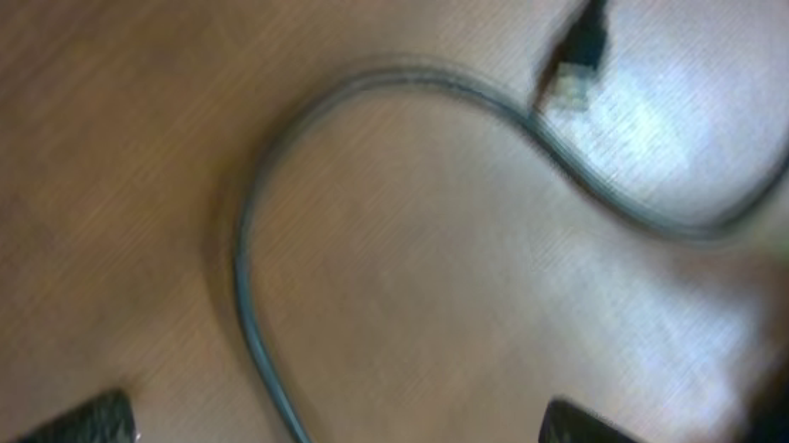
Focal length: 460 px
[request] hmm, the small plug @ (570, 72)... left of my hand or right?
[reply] From what I can see, right.
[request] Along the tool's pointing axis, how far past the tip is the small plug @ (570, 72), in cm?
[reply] The small plug @ (570, 72) is 12.6 cm ahead.
